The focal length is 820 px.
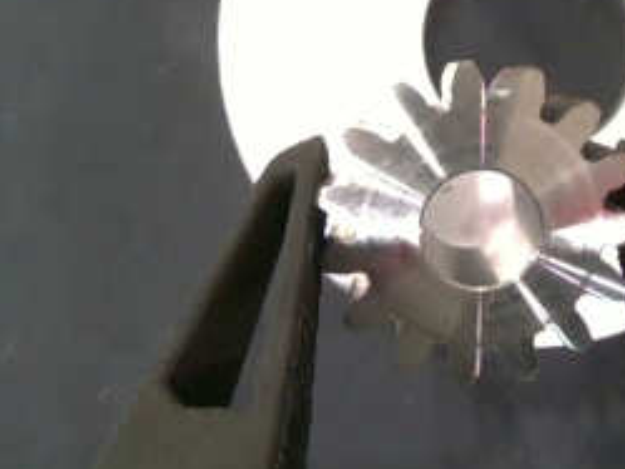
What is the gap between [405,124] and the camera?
0.105m

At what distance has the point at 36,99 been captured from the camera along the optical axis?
0.192 m

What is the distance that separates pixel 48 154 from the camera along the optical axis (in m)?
0.193

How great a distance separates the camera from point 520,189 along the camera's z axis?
103mm

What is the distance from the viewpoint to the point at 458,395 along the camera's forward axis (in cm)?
19.2

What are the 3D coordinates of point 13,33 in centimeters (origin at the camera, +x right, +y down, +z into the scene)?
(-6.7, -4.6, 19.1)

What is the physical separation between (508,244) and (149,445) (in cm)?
5.2

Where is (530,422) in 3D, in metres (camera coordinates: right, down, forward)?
(0.052, 0.045, 0.192)

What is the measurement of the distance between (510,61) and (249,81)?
0.060 metres

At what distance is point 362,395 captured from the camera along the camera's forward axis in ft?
0.635

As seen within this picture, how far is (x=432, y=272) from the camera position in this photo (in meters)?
0.106

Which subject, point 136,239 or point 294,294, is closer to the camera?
point 294,294

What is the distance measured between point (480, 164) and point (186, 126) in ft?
0.331

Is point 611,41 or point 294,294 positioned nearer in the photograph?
point 294,294

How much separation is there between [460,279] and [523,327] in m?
0.010

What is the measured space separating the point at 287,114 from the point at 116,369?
0.235 ft

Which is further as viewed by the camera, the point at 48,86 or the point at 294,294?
the point at 48,86

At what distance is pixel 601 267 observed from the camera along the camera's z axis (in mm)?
102

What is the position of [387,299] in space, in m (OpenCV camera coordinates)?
(0.010, 0.008, 0.107)

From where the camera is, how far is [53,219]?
19.4 centimetres

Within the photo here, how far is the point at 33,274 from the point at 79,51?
0.172ft
